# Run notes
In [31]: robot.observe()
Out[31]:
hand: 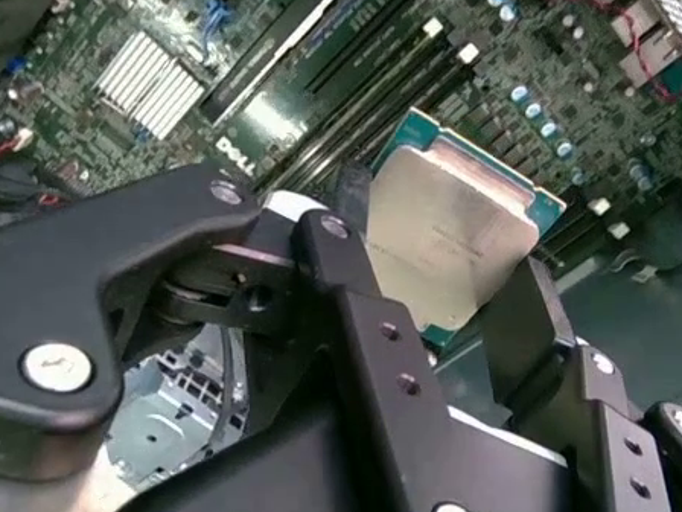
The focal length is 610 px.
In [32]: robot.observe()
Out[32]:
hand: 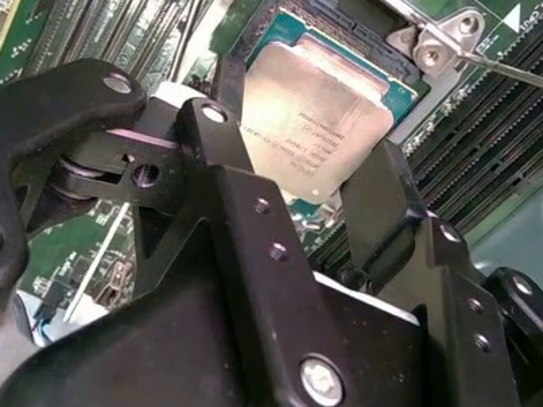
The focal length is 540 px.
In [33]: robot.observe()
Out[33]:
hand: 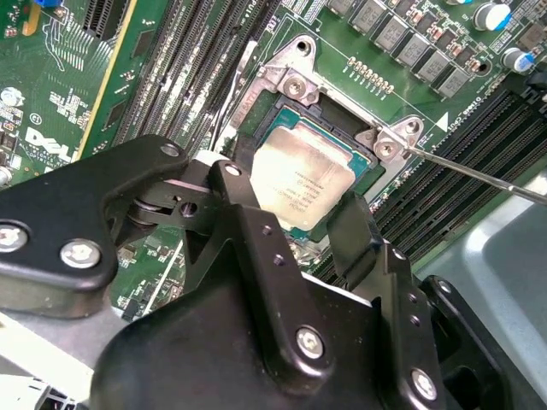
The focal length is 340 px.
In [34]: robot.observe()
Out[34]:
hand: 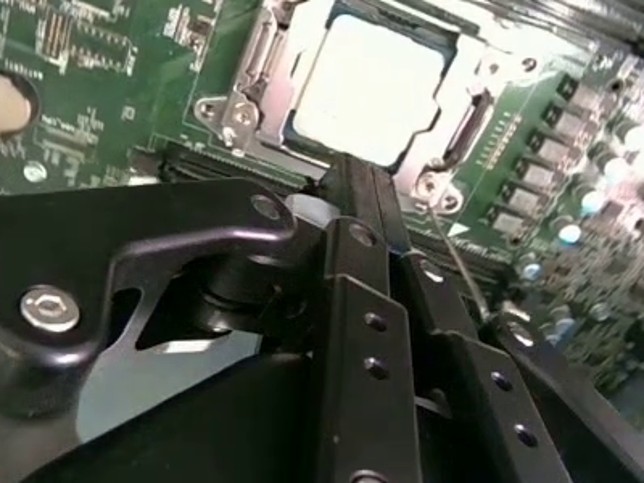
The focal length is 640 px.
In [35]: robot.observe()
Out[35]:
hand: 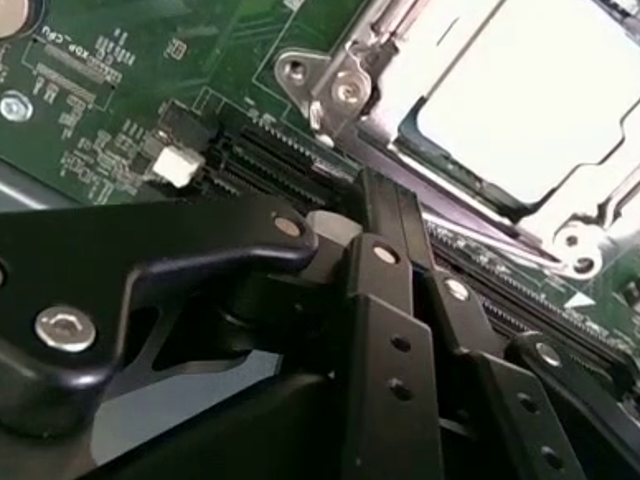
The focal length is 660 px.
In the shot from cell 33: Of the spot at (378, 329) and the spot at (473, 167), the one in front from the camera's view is the spot at (378, 329).
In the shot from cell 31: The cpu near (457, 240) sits 144 mm from the camera.
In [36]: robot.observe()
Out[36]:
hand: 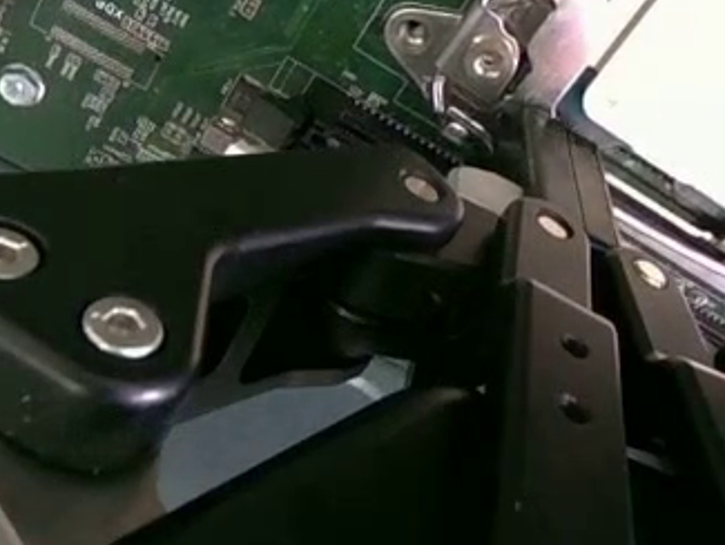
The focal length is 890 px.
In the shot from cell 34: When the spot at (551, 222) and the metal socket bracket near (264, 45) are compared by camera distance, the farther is the spot at (551, 222).
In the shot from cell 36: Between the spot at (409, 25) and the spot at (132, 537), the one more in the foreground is the spot at (132, 537).
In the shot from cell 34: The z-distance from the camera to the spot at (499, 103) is 219 mm.
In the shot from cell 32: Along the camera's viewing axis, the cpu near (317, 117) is 146 mm out.
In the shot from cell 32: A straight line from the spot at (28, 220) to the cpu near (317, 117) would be 81 mm long.
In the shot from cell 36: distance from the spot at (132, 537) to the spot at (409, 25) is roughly 104 mm
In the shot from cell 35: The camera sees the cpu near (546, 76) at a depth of 144 mm.
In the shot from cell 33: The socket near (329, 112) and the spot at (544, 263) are 107 mm apart.
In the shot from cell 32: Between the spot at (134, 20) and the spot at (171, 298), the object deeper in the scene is the spot at (134, 20).
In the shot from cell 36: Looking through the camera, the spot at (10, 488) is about 71 mm away.
